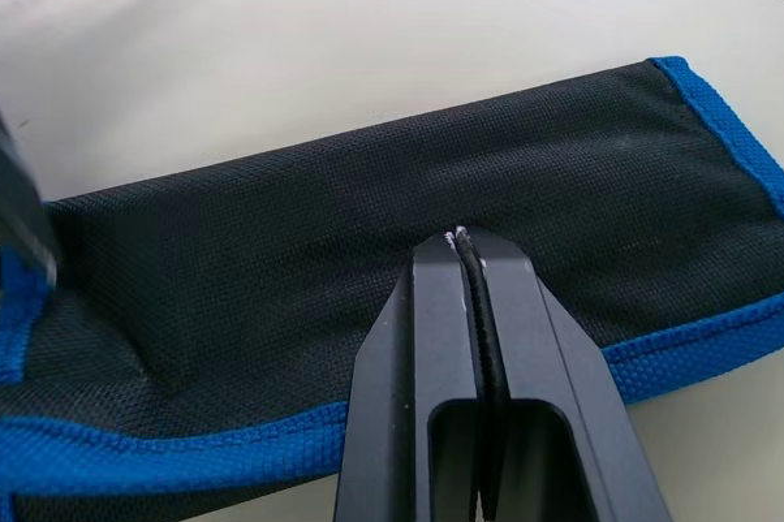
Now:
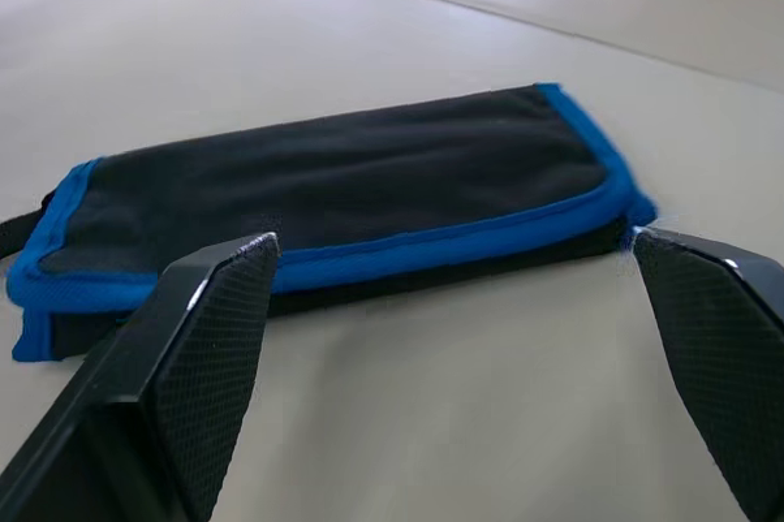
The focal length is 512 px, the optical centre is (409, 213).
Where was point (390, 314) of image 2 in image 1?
hidden
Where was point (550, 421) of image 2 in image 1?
out of view
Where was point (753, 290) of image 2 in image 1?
on the gripper
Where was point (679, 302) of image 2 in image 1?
on the gripper
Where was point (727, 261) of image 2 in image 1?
on the gripper
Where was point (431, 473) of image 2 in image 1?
out of view
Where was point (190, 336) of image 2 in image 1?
on the gripper
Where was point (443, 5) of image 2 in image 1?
out of view
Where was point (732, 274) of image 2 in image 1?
on the gripper
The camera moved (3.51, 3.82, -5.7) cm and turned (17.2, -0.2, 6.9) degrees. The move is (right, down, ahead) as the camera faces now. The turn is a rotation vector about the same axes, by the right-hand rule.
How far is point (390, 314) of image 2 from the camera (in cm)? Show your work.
Match in image 1: hidden, so can't triangulate
Depth ≈ 13.4 cm
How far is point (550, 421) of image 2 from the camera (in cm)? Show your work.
Match in image 1: out of view, so can't triangulate
Depth ≈ 10.4 cm
